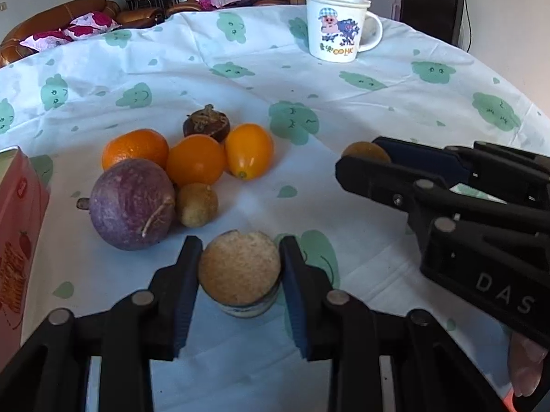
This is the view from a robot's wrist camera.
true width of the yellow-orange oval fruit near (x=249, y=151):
3.3 cm
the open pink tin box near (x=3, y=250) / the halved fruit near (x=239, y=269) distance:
13.6 cm
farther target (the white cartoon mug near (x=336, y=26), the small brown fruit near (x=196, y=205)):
The white cartoon mug
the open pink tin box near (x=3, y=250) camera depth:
11.6 cm
